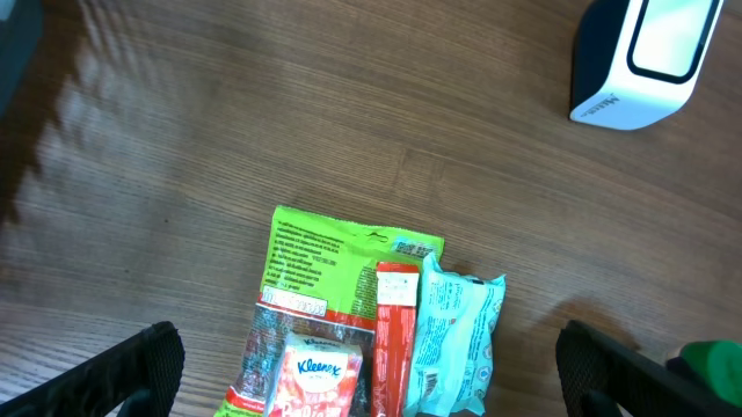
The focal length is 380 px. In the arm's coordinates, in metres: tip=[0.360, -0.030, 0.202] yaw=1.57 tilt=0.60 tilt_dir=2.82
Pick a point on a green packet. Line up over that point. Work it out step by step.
Green packet: at (326, 249)
Where the gripper would land: (315, 281)
Offset right in the image: about 0.008 m
Offset up in the image: about 0.024 m
Image right, in the arm's axes = (cos(yaw), sin(yaw)) = (cos(1.57), sin(1.57)) = (0.001, 1.000)
Image up, in the arm's axes = (-sin(yaw), cos(yaw)) = (-1.000, 0.001)
Move = offset right * image right + offset up * image up = 0.008 * (0.001, 1.000) + 0.024 * (-1.000, 0.001) = (-0.024, 0.008) m
Target = tip + move = (0.360, -0.030) + (-0.024, 0.008) = (0.336, -0.022) m
Length of the move = sqrt((-0.024)^2 + 0.008^2) = 0.025 m
Already lined up (within 0.02 m)? 0.025 >= 0.02, so no
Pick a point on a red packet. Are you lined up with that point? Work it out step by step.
Red packet: at (398, 276)
Where the gripper would land: (315, 281)
Offset right in the image: about 0.063 m
Offset up in the image: about 0.004 m
Image right, in the arm's axes = (cos(yaw), sin(yaw)) = (cos(1.57), sin(1.57)) = (0.001, 1.000)
Image up, in the arm's axes = (-sin(yaw), cos(yaw)) = (-1.000, 0.001)
Move = offset right * image right + offset up * image up = 0.063 * (0.001, 1.000) + 0.004 * (-1.000, 0.001) = (-0.004, 0.063) m
Target = tip + move = (0.360, -0.030) + (-0.004, 0.063) = (0.356, 0.033) m
Length of the move = sqrt((-0.004)^2 + 0.063^2) = 0.063 m
Lined up (within 0.02 m)? 0.063 >= 0.02, so no
